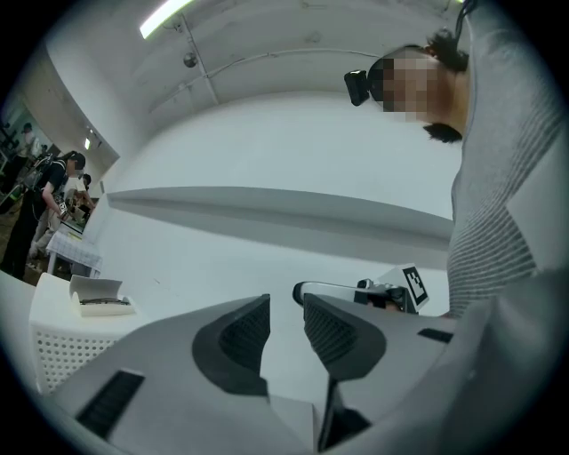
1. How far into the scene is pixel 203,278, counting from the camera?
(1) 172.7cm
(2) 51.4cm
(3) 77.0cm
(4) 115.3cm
(2)
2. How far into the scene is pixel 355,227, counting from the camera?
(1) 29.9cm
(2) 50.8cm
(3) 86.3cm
(2)
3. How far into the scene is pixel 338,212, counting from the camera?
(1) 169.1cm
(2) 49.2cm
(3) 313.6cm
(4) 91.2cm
(2)
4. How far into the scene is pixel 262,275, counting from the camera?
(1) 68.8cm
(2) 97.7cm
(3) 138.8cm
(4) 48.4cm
(4)
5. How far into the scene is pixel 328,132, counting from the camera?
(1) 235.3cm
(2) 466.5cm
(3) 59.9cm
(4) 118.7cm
(3)
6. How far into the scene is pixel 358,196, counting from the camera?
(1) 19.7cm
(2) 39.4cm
(2)
